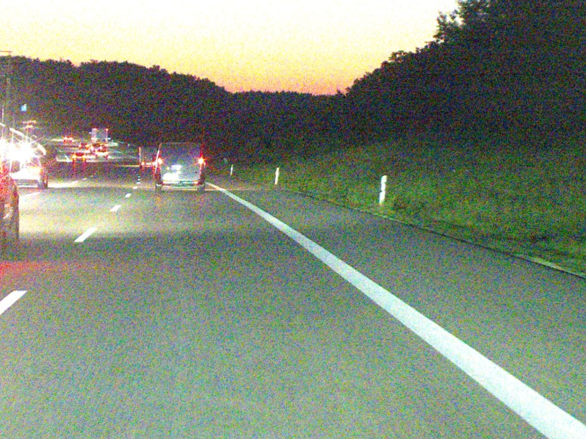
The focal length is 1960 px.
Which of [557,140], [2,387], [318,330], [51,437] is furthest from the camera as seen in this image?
[557,140]

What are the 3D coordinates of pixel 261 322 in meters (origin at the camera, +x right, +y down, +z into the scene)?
(-0.28, 0.91, 17.49)

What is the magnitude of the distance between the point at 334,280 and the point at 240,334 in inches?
277

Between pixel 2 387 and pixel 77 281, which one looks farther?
pixel 77 281

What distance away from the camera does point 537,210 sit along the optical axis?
46252 mm

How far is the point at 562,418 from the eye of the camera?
37.8 feet

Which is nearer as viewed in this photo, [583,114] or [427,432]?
[427,432]

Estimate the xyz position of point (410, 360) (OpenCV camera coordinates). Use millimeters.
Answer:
(874, 1039, 14609)

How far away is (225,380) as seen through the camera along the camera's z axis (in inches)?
519

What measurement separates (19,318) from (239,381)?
4988 millimetres

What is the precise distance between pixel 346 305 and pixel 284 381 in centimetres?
636

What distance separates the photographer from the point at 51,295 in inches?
802

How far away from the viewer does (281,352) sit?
14.9 m

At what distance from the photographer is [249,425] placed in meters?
11.0

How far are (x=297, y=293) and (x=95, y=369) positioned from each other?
7.52m

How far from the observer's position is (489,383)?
1318 cm

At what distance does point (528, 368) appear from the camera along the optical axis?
14237 mm

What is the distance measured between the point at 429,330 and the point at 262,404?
18.0ft

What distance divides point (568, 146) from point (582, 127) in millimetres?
1638

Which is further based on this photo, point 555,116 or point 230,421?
point 555,116

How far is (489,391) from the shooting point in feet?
41.7

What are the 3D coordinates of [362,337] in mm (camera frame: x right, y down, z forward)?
(575, 977, 16316)

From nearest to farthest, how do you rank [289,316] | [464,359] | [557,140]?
[464,359], [289,316], [557,140]
